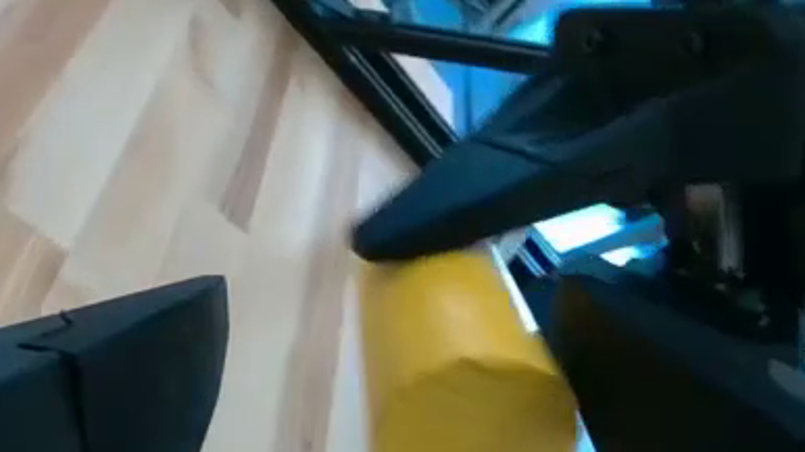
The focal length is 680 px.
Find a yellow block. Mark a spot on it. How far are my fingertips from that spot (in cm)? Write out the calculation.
Where the fingertips would meet: at (394, 308), depth ≈ 11.0 cm
Yellow block: at (472, 400), depth ≈ 9.9 cm
Forward = object depth − fingertip depth = 9.9 − 11.0 = -1.1 cm
Right of the fingertips ≈ 1.1 cm
Down from the fingertips ≈ 1.2 cm
Total distance = √(forward² + right² + down²) = √((-1.1)² + 1.1² + 1.2²) = 2.0 cm
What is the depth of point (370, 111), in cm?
58.6
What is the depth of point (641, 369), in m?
0.082
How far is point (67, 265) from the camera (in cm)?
28.3
